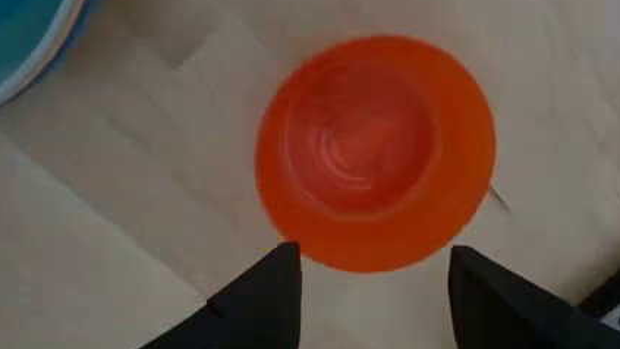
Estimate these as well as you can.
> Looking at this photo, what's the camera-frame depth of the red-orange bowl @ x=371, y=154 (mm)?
~272 millimetres
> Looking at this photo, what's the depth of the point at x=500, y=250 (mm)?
~302 millimetres
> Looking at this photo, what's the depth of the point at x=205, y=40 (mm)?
~247 millimetres
